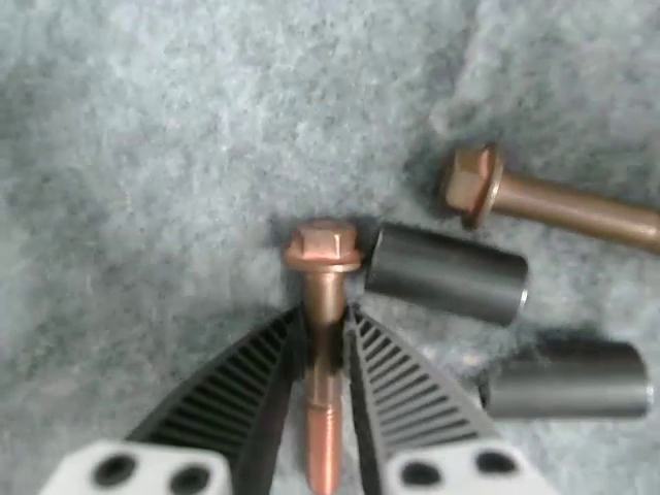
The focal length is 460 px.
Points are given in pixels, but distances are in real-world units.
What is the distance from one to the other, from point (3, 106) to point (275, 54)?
0.075 m

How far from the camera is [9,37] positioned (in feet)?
0.391

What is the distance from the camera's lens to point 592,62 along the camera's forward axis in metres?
0.102

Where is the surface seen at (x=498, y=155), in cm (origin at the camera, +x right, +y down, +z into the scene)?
(3.5, -2.0, 9.8)

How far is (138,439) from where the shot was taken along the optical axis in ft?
0.269

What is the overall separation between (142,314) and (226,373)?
4.0 cm

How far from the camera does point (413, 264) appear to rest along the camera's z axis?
0.103 m

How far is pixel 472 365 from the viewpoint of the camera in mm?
119

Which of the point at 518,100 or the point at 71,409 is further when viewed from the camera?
the point at 71,409

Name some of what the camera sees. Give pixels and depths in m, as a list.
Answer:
- black sleeve (446, 274): 0.102 m
- copper bolt (321, 361): 0.111 m

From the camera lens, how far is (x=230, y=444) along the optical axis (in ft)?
0.273

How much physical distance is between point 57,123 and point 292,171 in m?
0.064

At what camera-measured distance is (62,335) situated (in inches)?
5.25

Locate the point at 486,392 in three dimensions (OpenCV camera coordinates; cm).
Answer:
(3.8, 3.5, 11.3)

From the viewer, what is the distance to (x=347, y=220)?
0.378ft

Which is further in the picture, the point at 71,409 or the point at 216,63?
the point at 71,409

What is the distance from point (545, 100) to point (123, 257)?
0.112 metres
